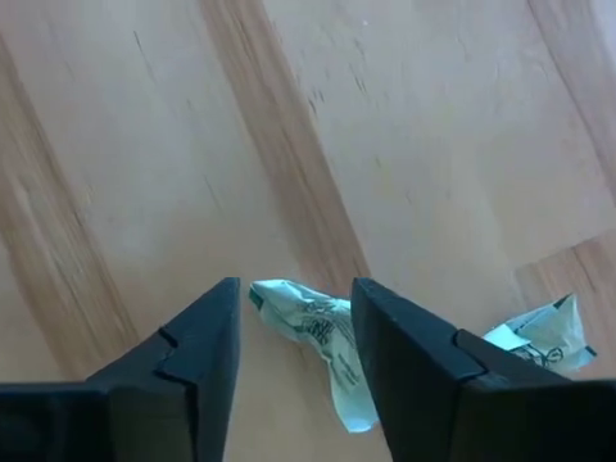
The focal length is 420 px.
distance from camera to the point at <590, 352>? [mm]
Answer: roughly 138 millimeters
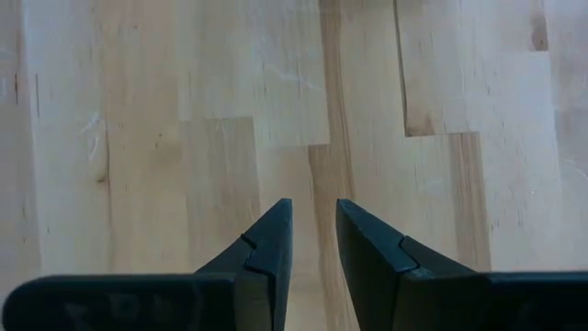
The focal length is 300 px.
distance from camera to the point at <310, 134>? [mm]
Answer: roughly 174 millimeters
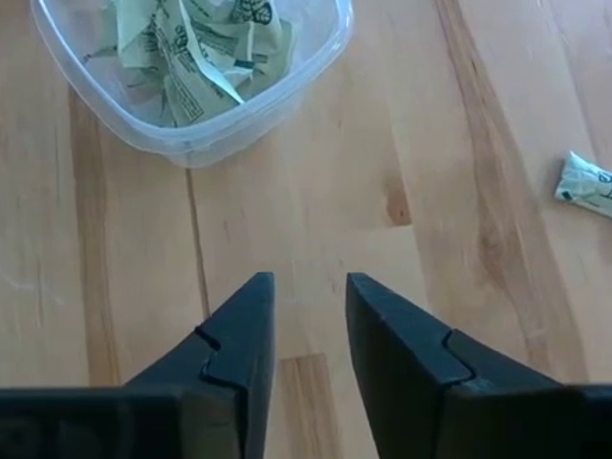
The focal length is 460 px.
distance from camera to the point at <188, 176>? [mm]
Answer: roughly 180 millimeters
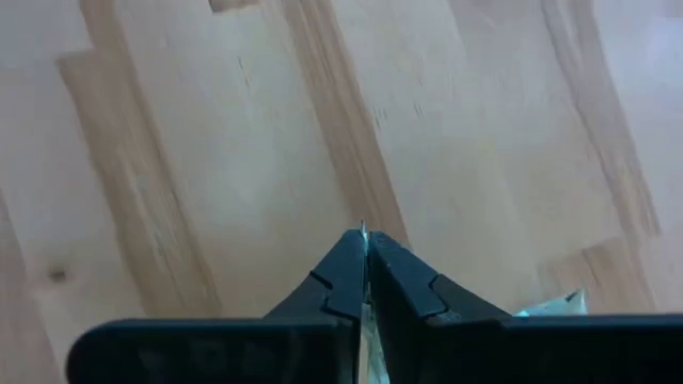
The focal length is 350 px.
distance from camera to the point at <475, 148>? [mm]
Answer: roughly 133 millimeters
